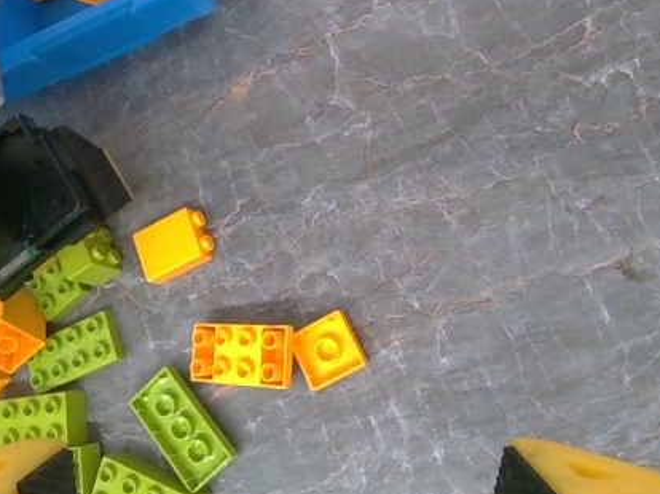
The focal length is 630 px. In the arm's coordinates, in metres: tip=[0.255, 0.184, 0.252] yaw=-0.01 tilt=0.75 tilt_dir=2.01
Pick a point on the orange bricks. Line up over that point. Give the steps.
Orange bricks: at (241, 354)
Spot straight below the gripper: (461, 393)
Error right in the image ≈ -0.109 m
Error up in the image ≈ 0.019 m
Image right, in the arm's axes = (cos(yaw), sin(yaw)) = (cos(-0.01), sin(-0.01)) = (1.000, -0.010)
Image up, in the arm's axes = (-sin(yaw), cos(yaw)) = (0.010, 1.000)
Move = error right · image right + error up · image up = -0.109 · (1.000, -0.010) + 0.019 · (0.010, 1.000) = (-0.109, 0.020) m
New position = tip + move = (0.255, 0.184) + (-0.109, 0.020) = (0.146, 0.204) m
Distance to move = √((-0.109)² + 0.020²) = 0.111 m
Lined up to begin with (within 0.02 m)? 0.111 ≥ 0.02, so no
